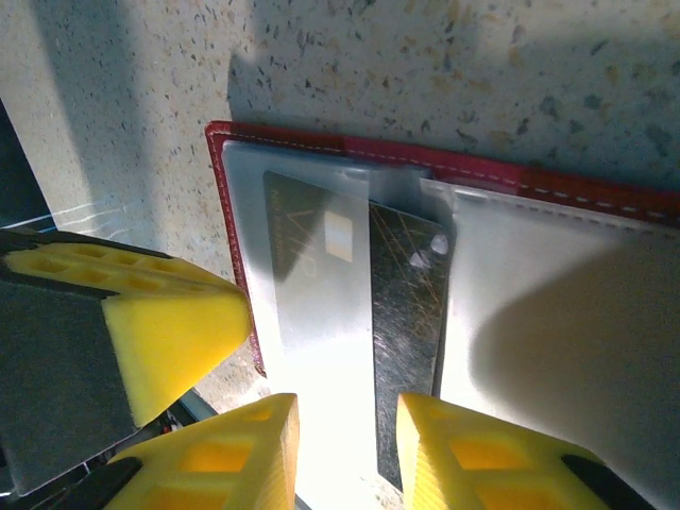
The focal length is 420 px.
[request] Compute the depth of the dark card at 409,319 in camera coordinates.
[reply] 9.8 cm.
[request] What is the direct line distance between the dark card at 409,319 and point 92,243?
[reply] 10.6 cm.
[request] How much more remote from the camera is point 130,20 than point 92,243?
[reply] 2.0 cm.
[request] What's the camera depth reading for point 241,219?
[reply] 13.7 cm.
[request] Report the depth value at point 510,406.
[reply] 8.8 cm.
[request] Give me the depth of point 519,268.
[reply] 7.5 cm.
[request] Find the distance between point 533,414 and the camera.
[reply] 8.5 cm.
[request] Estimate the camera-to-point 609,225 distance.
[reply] 6.2 cm.
